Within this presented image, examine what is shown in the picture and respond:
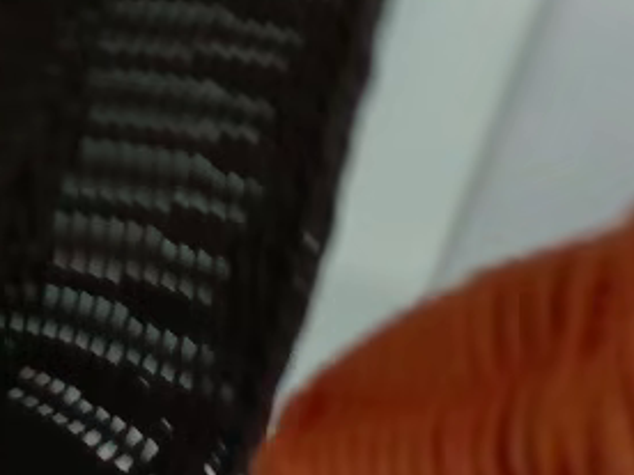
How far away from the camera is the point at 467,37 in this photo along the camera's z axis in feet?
1.848

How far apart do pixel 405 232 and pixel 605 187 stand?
90 millimetres

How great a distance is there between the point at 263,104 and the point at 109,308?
0.071m

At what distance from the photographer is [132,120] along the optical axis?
0.389 metres

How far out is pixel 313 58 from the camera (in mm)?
371

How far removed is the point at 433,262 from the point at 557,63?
104 mm

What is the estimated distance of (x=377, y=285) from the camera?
546 millimetres

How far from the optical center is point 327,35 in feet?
1.217

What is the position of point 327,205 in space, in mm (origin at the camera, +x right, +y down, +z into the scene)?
(3, -8, 370)

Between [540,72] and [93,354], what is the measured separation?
0.951 feet

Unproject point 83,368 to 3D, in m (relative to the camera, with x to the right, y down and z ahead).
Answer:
(-0.064, 0.036, 0.384)

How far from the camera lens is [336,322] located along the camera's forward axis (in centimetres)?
52.8

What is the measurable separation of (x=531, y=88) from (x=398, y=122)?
0.309ft

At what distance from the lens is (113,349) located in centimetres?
38.3

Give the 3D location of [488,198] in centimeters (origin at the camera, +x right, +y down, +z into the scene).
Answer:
(7.3, -1.7, 60.8)

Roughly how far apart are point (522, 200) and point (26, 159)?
274 mm

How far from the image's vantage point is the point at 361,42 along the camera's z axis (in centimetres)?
36.9

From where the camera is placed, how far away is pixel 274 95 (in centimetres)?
37.4
